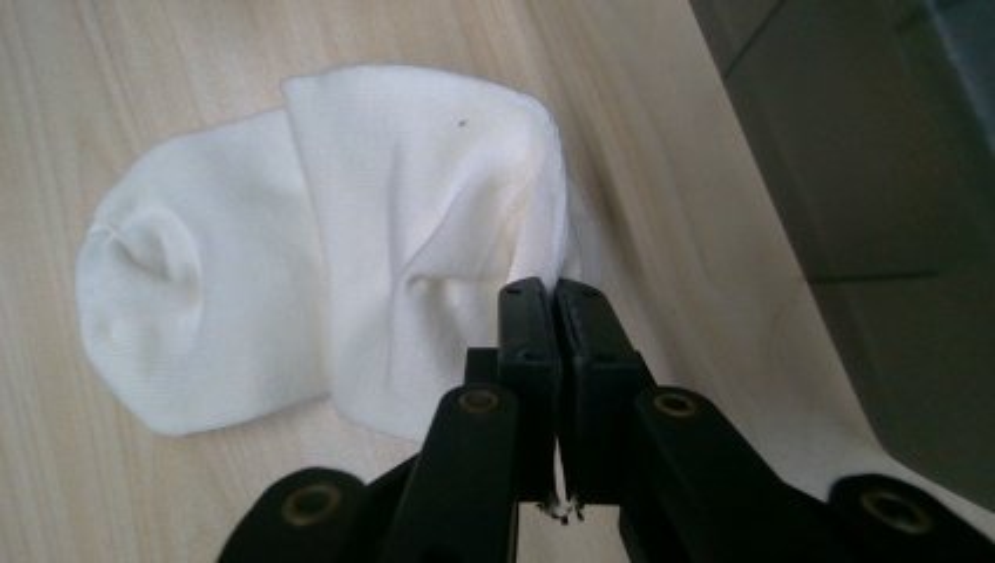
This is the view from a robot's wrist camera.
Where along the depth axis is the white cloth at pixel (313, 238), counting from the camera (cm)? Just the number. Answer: 12.8
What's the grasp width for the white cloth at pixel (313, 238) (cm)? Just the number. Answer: 8.1
